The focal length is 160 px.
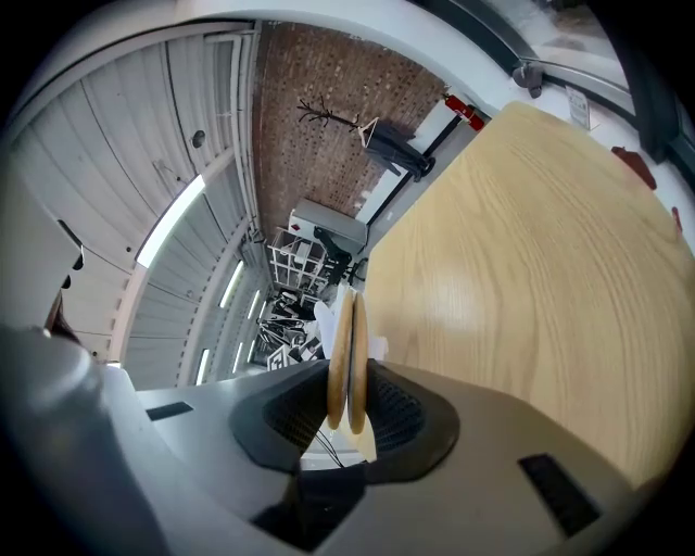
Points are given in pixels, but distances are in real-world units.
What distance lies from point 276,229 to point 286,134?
2.565m

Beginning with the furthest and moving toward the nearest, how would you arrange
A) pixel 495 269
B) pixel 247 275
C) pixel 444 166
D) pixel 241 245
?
pixel 247 275, pixel 241 245, pixel 444 166, pixel 495 269

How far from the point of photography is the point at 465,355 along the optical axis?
0.167 metres

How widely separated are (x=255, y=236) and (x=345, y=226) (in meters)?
2.555

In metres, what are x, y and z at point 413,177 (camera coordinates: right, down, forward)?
(0.930, -1.500, 2.079)

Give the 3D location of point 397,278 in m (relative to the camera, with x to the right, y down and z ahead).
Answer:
(0.116, -0.004, 0.383)

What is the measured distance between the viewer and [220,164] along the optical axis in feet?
5.859

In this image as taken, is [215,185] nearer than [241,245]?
Yes

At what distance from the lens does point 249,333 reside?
477.6 centimetres

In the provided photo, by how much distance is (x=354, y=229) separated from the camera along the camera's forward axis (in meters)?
3.125

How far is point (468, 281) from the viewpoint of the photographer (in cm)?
19.9

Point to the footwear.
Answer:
[325,321]

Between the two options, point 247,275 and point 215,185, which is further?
point 247,275

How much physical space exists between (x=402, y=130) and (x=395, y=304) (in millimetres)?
2367

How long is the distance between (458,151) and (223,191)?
11.941 ft

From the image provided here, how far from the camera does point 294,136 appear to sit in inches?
74.77

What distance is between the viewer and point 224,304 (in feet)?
10.542

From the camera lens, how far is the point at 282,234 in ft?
13.218
